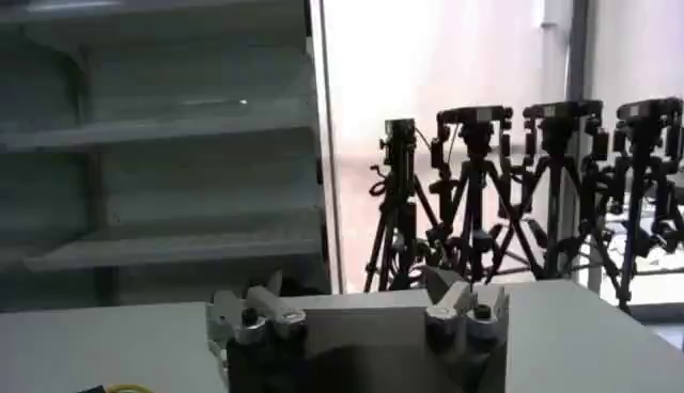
> The point at column 100, row 98: less than 1 m from camera? Write 1 for yes and 0 for no.
0
> Which is the closer of the two, the point at column 348, row 18 or the point at column 487, row 112? Answer in a sentence.
Of the point at column 348, row 18 and the point at column 487, row 112, the lower depth value goes to the point at column 487, row 112.
> If I'm looking through this camera, how far away is the point at column 227, row 52? Answer in a sentence.
Looking through the camera, the point at column 227, row 52 is about 1.33 m away.
> Need to know the nearer one: the point at column 144, row 318 or the point at column 213, row 62. Answer in a sentence.
Looking at the point at column 144, row 318 and the point at column 213, row 62, what sits nearer the lens is the point at column 144, row 318.
> Estimate the true distance between the point at column 144, row 318 and the point at column 487, row 112. Answer in a sentence.
Between the point at column 144, row 318 and the point at column 487, row 112, the distance is 1.08 m.
> How far back from the lens is the point at column 103, row 287? Answer in a sentence.
The range from the camera to the point at column 103, row 287 is 1.38 m.
